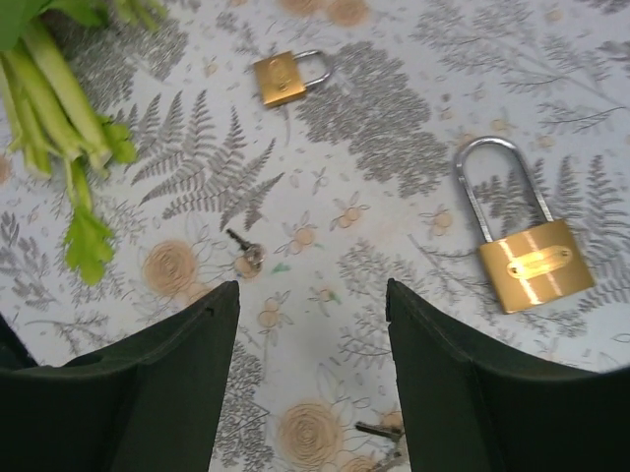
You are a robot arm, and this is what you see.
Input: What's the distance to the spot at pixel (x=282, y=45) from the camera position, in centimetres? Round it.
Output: 30 centimetres
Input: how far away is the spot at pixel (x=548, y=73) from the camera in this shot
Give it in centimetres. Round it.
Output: 27 centimetres
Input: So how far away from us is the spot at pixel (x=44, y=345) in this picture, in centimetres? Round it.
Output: 27 centimetres
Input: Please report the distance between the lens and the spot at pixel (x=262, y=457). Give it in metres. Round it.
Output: 0.24 metres
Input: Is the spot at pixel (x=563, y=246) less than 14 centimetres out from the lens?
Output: no
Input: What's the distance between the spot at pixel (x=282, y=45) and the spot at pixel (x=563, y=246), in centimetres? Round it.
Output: 25 centimetres
